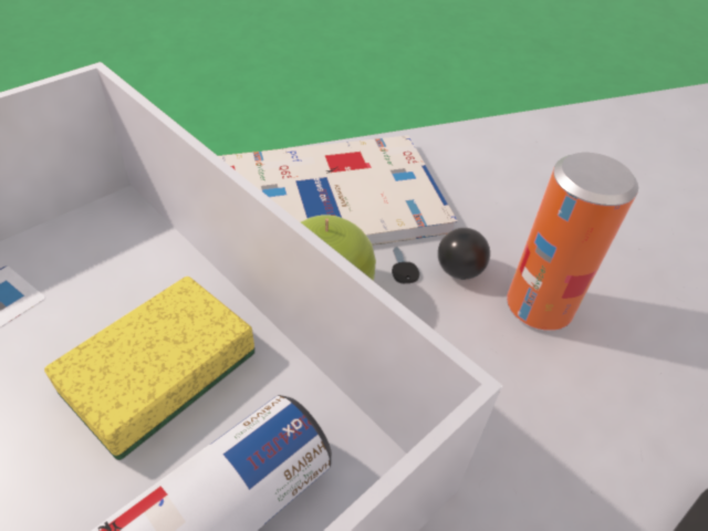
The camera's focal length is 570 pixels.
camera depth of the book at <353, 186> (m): 0.534
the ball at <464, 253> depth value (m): 0.448
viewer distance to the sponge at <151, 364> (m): 0.368
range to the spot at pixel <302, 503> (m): 0.340
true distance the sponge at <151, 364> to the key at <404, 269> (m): 0.214
